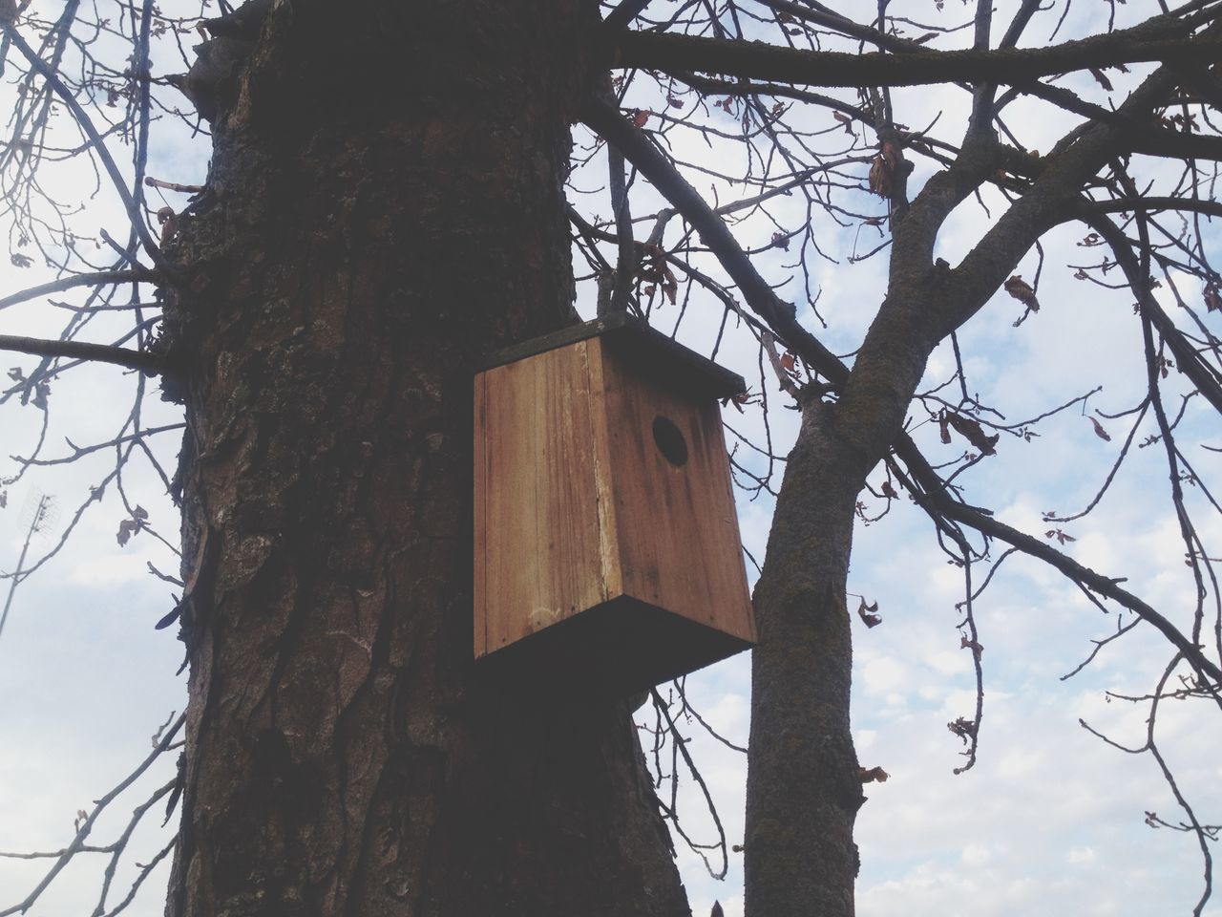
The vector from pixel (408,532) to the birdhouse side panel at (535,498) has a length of 0.10 metres.
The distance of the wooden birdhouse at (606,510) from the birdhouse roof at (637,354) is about 0.16 metres.
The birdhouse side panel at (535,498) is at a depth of 1.20 metres.
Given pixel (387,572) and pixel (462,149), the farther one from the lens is pixel (462,149).
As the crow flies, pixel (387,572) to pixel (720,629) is 0.25 metres.
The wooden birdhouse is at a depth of 1.17 metres.
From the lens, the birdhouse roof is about 1.28 metres away.
